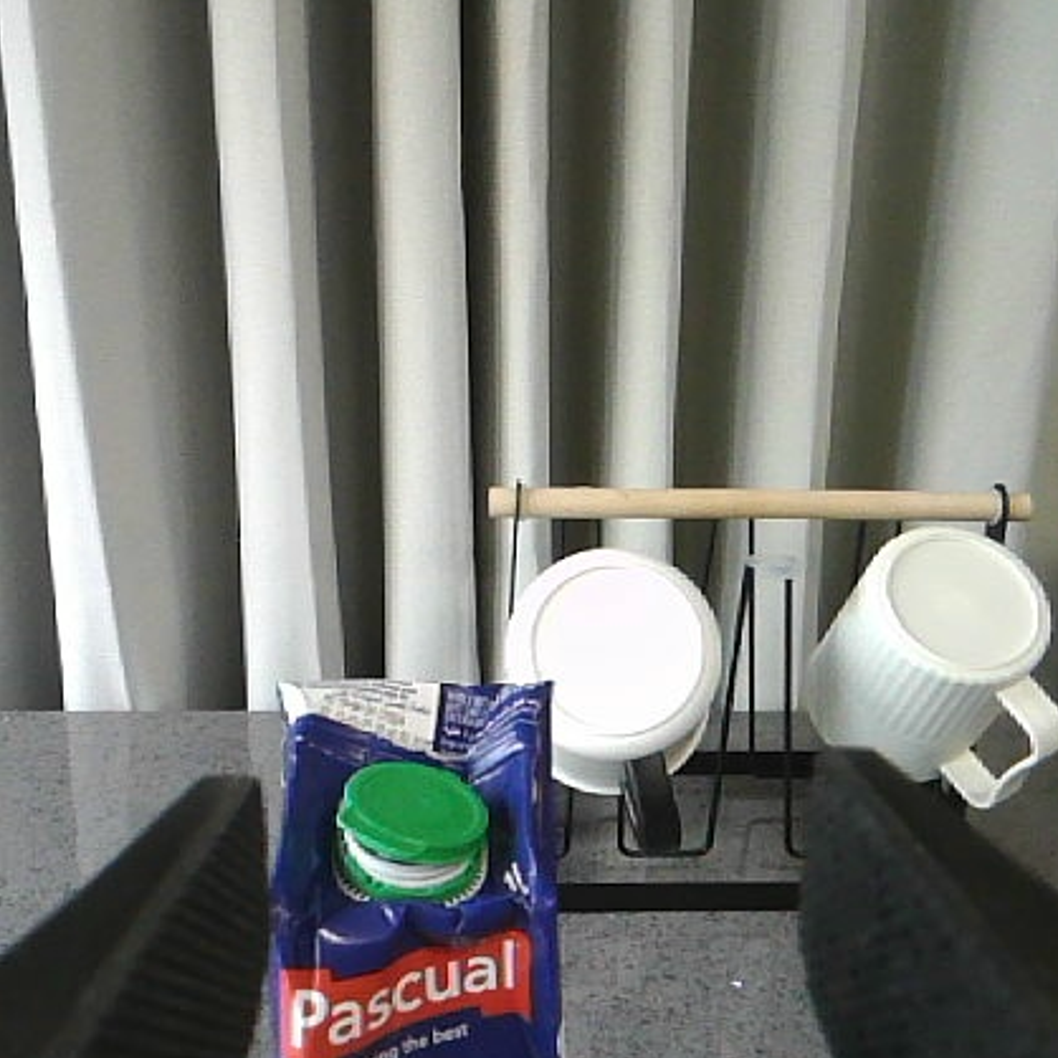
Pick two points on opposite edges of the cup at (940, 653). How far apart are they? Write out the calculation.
Physical size ≈ 8.8 cm
Edge pixels: (841, 611), (1052, 702)
Size in pixels = sqrt((1052 - 841)^2 + (702 - 611)^2) = 230 px
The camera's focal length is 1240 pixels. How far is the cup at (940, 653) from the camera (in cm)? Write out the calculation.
Depth = focal length * physical size / size in pixels = 1240 * 8.8 / 230 = 47.4 cm
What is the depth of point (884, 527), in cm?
61.4
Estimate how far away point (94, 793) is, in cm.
63.7
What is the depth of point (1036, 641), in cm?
49.4
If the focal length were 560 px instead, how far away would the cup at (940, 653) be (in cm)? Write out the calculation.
Depth = focal length * physical size / size in pixels = 560 * 8.8 / 230 = 21.4 cm
